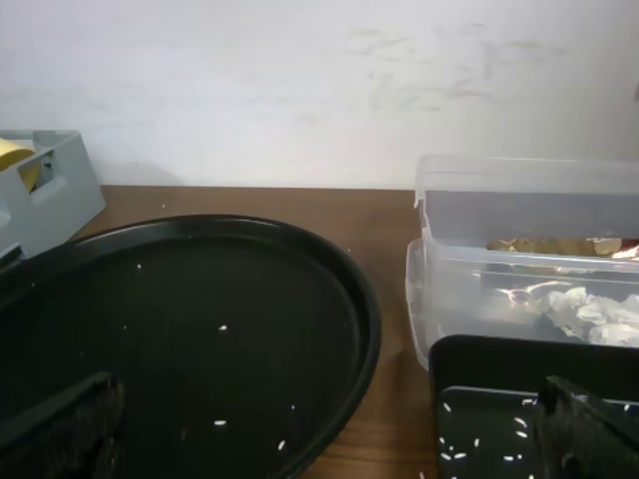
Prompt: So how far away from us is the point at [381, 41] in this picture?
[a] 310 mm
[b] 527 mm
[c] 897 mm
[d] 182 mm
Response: [b]

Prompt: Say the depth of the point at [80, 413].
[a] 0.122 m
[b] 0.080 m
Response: [b]

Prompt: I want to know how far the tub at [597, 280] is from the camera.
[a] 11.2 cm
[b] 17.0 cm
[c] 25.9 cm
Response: [c]

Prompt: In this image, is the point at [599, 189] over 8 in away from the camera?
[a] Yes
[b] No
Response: [a]

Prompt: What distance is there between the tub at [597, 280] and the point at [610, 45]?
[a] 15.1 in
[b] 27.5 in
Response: [a]

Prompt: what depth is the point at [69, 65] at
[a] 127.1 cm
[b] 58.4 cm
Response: [b]

